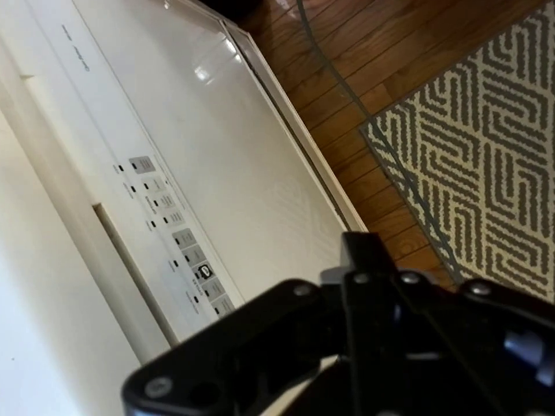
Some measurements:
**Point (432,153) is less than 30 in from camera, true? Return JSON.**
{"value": false}

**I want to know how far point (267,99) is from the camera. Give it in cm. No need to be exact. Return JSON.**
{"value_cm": 90}

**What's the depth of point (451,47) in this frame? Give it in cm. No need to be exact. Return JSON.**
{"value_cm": 96}

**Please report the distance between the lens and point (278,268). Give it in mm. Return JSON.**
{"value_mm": 530}

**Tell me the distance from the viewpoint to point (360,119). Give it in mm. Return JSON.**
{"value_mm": 1058}

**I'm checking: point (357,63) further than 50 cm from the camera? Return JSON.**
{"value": true}

